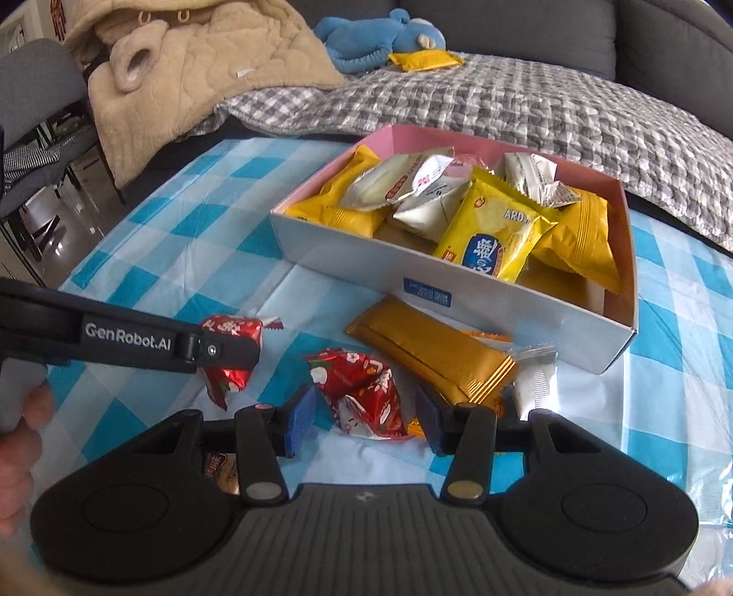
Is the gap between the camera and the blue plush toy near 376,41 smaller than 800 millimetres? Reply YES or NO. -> YES
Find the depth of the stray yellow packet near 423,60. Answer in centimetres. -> 47.9 centimetres
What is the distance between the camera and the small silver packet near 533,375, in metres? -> 0.157 metres
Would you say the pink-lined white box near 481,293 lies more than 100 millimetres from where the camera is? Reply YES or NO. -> YES
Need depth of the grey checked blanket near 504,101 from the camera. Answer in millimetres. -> 335 millimetres
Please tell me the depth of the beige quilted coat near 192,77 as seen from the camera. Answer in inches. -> 20.0 inches
